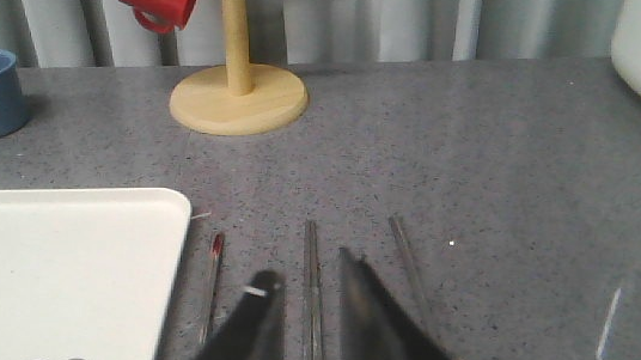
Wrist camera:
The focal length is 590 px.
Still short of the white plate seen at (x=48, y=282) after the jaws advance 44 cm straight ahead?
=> no
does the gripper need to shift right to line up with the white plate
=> no
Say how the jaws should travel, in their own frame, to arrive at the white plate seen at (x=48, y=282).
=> left 18.3 cm, down 16.2 cm and forward 25.7 cm
